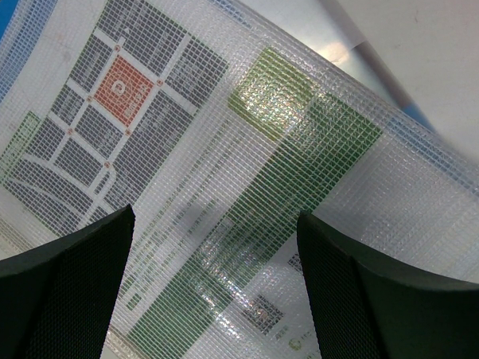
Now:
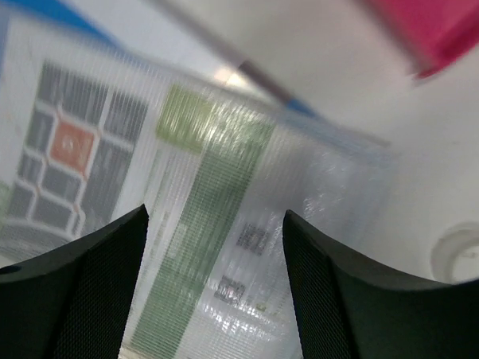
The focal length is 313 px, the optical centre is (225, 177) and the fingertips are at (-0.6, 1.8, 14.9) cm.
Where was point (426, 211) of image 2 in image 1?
out of view
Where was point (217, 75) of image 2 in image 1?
[325, 50]
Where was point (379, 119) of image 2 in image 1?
out of view
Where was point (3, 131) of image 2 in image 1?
[49, 53]
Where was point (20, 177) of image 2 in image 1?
[54, 112]
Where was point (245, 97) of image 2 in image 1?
[358, 85]
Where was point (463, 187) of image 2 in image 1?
out of view
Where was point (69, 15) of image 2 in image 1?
out of view
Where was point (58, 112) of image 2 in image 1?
[118, 46]
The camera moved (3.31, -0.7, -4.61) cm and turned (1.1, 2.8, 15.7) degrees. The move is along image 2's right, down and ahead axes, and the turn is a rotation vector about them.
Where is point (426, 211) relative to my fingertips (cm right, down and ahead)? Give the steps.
Match in image 1: out of view, so can't triangulate
Estimated depth: about 23.1 cm
Right of the camera: about 15.0 cm
Down from the camera: about 2.5 cm
Offset = (right, down, depth) - fingertips = (15.0, 2.5, 23.1) - (-0.6, 1.8, 14.9) = (15.6, 0.7, 8.2) cm
Between the fingers? no
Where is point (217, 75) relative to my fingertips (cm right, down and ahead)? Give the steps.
Match in image 1: (325, 50)
Lens distortion: small
With the camera's turn undone = (325, 50) rotated by (-1.1, -2.8, -15.7) degrees = (272, 39)
Disparity in x = 272 - 217 = 55 px
Pixels from centre = 272 - 225 = 47 px
Depth = (focal length * move right - pixels from centre * move ahead) / disparity = (313 * 3.31 - 47 * (-4.61)) / 55 = (1036.03 - (-216.67)) / 55 = 1252.7 / 55 = 22.8 cm
Right of the camera = (x - centre x) * depth / focal length = (217 - 225) * 22.8 / 313 = -0.6 cm
Down from the camera = (y - centre y) * depth / focal length = (75 - 177) * 22.8 / 313 = -7.4 cm
Offset = (right, down, depth) - fingertips = (-0.6, -7.4, 22.8) - (-0.6, 1.8, 14.9) = (0.0, -9.2, 7.9) cm
Between the fingers? no
